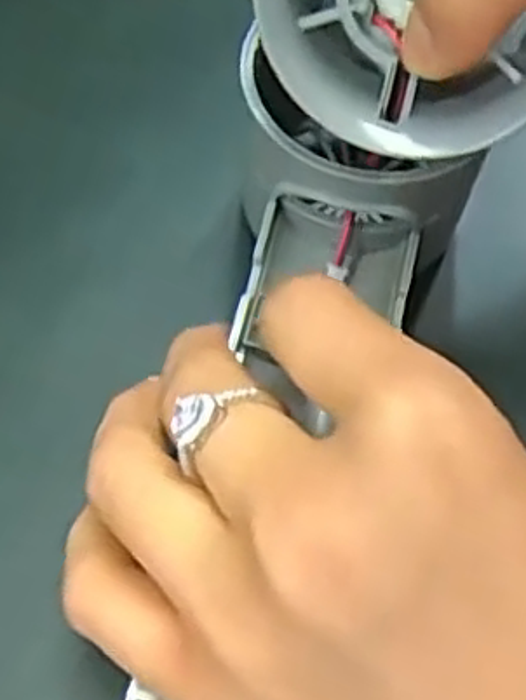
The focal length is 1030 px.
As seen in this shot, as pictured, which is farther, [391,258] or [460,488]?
[391,258]

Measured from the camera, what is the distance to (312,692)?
0.483 feet

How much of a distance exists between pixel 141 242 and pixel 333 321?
95 millimetres

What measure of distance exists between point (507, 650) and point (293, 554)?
3.2 centimetres

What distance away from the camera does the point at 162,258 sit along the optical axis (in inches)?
9.76

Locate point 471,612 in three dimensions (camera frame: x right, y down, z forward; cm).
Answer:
(2.8, 3.5, 14.1)

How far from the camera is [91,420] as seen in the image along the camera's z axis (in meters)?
0.235

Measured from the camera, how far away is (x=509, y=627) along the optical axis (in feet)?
0.464

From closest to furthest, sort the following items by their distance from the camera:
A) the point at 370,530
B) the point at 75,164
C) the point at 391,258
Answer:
the point at 370,530
the point at 391,258
the point at 75,164

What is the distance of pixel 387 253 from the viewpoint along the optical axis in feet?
0.738

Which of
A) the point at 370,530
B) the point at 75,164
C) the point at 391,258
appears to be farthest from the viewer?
the point at 75,164

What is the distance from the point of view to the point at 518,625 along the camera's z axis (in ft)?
0.465

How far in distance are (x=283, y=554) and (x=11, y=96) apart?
0.592 feet

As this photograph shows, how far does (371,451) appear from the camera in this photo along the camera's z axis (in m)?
0.142

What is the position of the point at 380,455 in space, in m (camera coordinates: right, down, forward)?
(0.016, 0.014, 0.142)

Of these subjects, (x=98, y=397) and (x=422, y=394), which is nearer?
(x=422, y=394)

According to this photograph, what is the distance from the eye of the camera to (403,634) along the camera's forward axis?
142 millimetres

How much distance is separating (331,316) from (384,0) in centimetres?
5.7

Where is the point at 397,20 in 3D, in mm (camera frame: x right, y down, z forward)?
(24, -58, 176)

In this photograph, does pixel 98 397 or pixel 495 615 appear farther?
pixel 98 397

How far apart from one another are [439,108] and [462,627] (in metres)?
0.088

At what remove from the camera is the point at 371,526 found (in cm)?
14.0

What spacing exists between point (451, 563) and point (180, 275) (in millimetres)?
123
